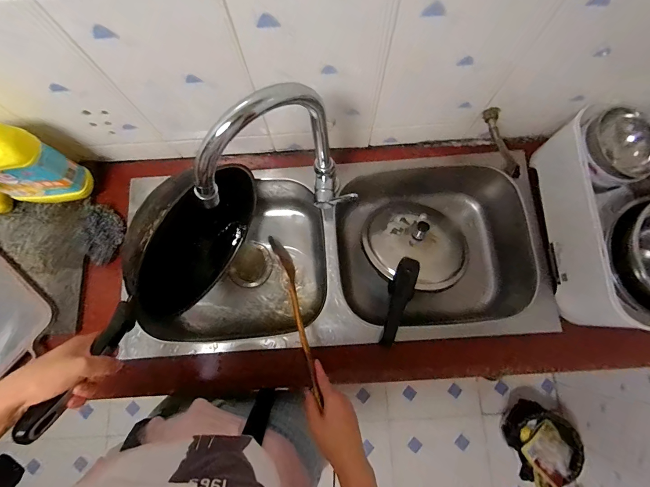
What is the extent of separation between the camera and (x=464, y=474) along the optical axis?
4.249 feet

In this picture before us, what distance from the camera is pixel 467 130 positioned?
0.666m

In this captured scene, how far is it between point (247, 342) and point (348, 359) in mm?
195

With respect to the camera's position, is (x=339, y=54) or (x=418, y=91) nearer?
(x=339, y=54)

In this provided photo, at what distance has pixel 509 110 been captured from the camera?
618mm

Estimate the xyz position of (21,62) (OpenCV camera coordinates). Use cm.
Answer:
(-40.9, -24.5, 44.1)

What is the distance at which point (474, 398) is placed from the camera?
1.338 m

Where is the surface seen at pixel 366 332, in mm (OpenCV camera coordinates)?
(77, 166, 610)

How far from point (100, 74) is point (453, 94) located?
548 mm

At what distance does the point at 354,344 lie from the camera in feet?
2.009

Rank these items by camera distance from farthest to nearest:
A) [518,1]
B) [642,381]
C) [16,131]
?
[642,381] → [16,131] → [518,1]

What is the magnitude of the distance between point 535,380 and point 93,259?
1486 mm

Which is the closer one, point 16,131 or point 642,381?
point 16,131

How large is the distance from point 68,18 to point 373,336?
0.627 meters

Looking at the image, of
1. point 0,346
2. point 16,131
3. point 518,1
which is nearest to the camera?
point 518,1

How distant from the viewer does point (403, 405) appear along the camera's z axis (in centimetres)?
133.4

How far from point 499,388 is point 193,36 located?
1.533m

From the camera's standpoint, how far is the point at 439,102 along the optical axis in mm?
567

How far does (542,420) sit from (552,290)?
854mm

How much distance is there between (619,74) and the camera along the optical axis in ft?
1.777

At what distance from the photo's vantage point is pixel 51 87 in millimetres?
486

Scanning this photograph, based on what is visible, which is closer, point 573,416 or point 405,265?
point 405,265

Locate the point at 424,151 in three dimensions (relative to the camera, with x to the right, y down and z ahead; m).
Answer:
(0.212, -0.197, 0.699)
